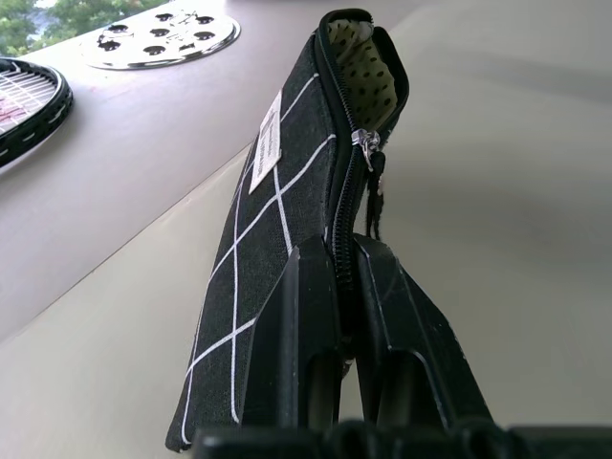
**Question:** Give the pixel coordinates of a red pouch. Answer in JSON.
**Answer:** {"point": null}

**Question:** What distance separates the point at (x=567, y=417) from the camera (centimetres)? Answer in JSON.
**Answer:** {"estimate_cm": 15.3}

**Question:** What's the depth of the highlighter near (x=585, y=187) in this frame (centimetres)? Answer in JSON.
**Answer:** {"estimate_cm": null}

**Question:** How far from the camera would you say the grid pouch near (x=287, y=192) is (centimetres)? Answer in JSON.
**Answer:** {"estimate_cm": 13.7}

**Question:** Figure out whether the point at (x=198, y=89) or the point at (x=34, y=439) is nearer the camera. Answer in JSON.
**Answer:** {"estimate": "point at (x=34, y=439)"}

